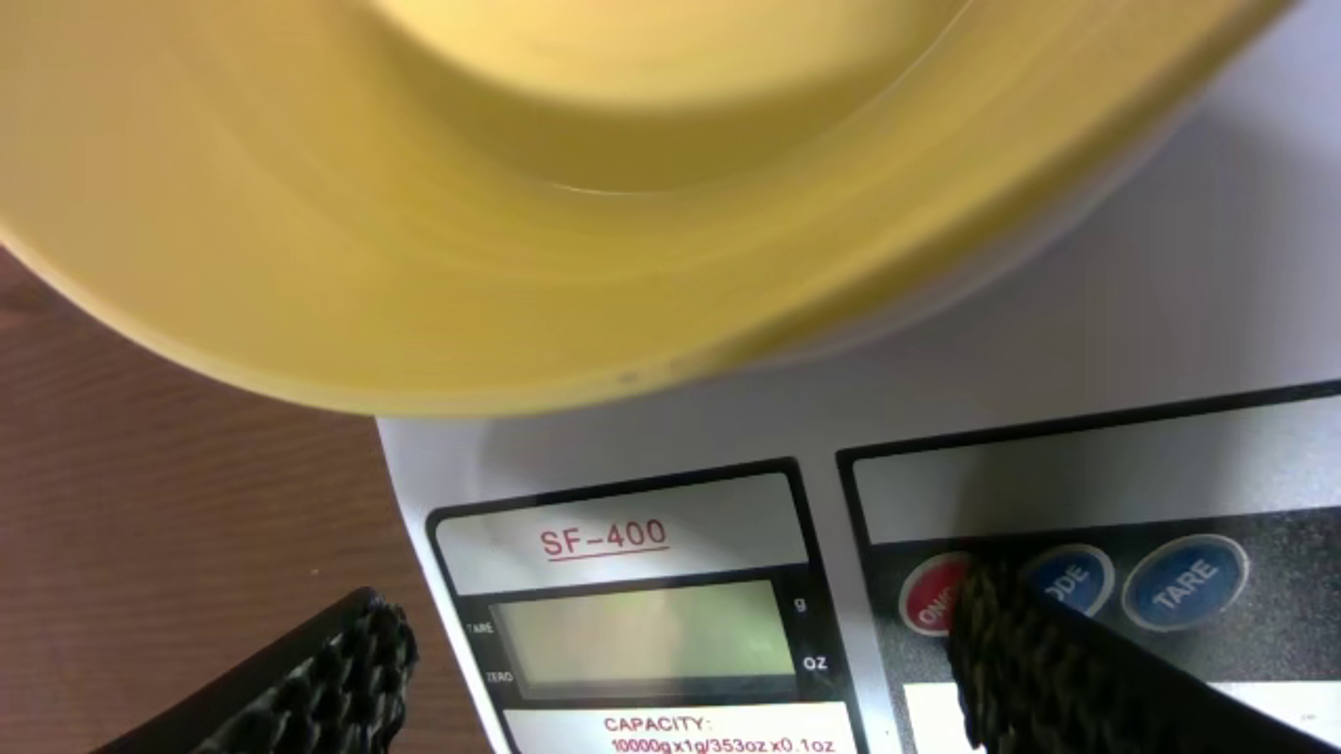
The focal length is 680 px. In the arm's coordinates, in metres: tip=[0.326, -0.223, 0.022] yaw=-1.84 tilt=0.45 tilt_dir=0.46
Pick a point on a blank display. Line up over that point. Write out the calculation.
Blank display: at (652, 641)
Going straight down, the gripper lands at: (696, 585)
Offset right in the picture ≈ -0.008 m
Offset up in the picture ≈ -0.012 m
Picture right, in the arm's axes = (cos(yaw), sin(yaw)) = (cos(-1.84), sin(-1.84)) = (-0.266, -0.964)
Picture up, in the arm's axes = (-sin(yaw), cos(yaw)) = (0.964, -0.266)
Move = offset right * picture right + offset up * picture up = -0.008 * (-0.266, -0.964) + (-0.012) * (0.964, -0.266) = (-0.009, 0.011) m
New position = tip + move = (0.326, -0.223) + (-0.009, 0.011) = (0.317, -0.212) m
Length of the move = sqrt((-0.009)^2 + 0.011^2) = 0.014 m
Already lined up (within 0.02 m)? 0.014 < 0.02, so yes
